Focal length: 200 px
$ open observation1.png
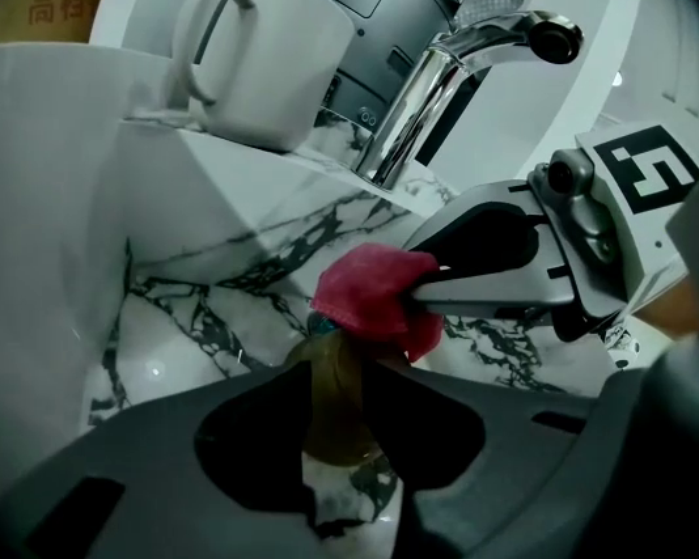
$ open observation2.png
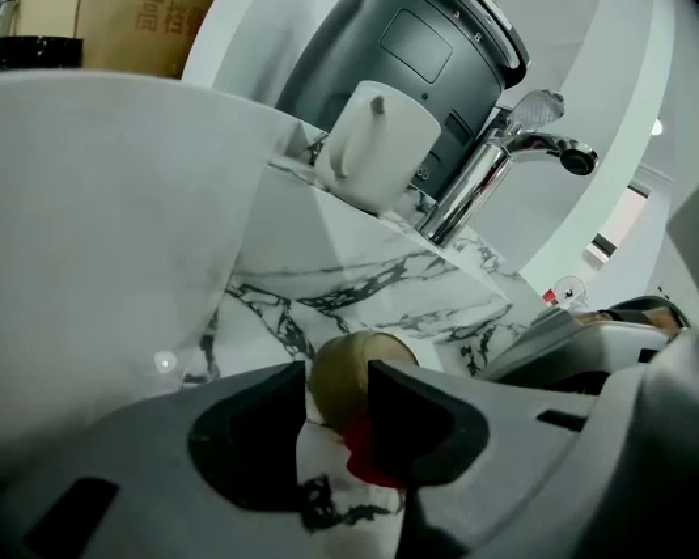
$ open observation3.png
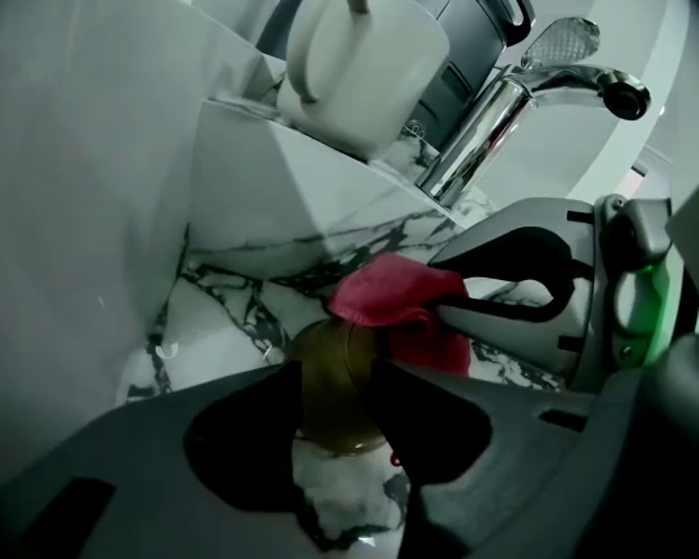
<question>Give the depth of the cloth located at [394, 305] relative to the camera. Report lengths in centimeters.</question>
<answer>11.8 cm</answer>
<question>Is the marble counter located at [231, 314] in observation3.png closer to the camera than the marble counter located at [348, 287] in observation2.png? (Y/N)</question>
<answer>Y</answer>
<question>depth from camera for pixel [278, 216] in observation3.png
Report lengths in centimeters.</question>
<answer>13.2 cm</answer>
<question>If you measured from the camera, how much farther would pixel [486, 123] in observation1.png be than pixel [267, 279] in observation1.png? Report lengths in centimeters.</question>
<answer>16.7 cm</answer>
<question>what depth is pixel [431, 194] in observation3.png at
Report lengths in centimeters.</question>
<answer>17.1 cm</answer>
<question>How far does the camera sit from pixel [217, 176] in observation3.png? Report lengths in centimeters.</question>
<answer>10.2 cm</answer>
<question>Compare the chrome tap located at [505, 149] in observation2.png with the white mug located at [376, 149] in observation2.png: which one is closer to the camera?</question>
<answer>the white mug</answer>
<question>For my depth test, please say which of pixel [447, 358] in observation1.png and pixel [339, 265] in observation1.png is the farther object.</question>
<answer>pixel [447, 358] in observation1.png</answer>
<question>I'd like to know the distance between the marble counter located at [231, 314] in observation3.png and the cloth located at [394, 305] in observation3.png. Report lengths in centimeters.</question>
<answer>12.3 cm</answer>
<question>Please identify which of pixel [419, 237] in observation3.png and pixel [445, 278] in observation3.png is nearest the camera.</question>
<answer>pixel [445, 278] in observation3.png</answer>
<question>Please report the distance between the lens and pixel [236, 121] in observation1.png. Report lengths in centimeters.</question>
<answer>7.6 cm</answer>
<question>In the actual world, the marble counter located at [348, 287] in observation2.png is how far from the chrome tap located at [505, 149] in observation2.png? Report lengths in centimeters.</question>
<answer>22.5 cm</answer>
